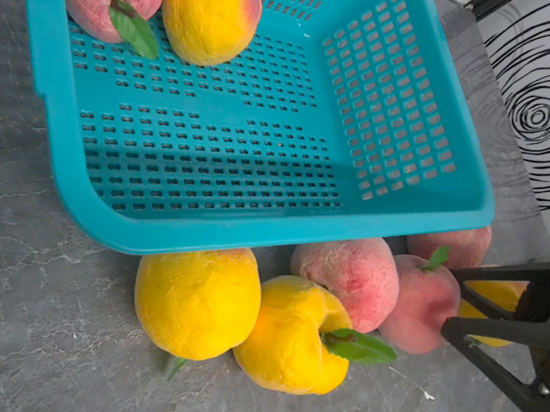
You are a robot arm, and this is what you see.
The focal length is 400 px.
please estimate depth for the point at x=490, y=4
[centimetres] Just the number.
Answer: 86.2
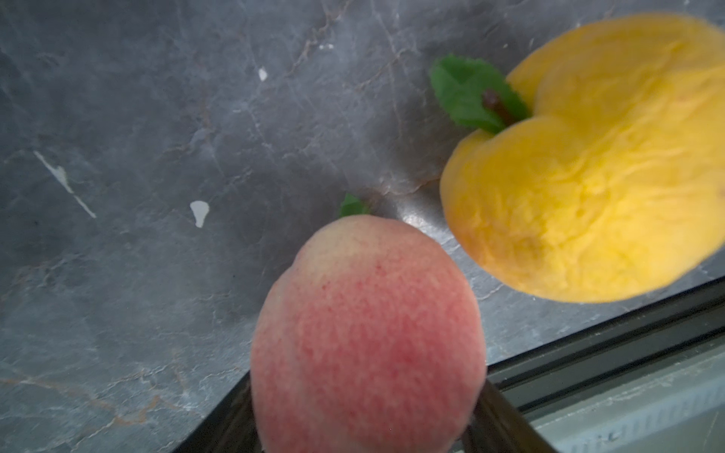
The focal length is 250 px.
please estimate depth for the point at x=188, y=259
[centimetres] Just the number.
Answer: 10.9
